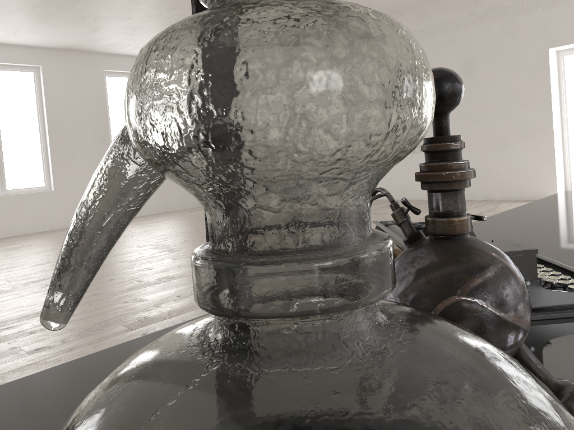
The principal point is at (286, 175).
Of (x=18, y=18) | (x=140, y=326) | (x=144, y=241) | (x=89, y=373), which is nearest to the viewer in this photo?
(x=89, y=373)

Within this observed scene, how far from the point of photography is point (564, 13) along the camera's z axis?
820cm

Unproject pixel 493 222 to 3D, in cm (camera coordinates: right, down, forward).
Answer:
(62, 14, 148)

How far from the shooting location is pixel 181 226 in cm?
919

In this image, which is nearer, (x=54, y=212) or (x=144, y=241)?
(x=144, y=241)

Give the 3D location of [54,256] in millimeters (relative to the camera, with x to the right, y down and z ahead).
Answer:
(-3258, 1141, 6948)

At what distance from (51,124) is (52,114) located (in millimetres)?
206

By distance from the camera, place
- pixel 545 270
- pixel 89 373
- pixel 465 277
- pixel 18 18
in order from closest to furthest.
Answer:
pixel 465 277 < pixel 89 373 < pixel 545 270 < pixel 18 18

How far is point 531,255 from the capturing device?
2.24ft

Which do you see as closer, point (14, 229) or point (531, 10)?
point (531, 10)

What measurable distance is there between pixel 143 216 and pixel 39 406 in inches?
458

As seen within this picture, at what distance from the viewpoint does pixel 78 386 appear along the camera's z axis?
0.58 meters

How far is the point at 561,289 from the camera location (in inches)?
30.2

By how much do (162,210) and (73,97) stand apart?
334cm

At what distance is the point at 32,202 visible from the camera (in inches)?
399

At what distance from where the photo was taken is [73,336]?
3.46 m

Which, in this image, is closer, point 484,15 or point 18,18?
point 18,18

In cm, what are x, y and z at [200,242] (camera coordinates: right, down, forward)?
(-125, 97, 718)

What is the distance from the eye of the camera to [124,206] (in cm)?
20

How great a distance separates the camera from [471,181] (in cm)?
956

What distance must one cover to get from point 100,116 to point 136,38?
2.12 meters

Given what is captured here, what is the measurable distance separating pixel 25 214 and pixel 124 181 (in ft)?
36.7

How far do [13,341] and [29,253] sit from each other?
14.6ft
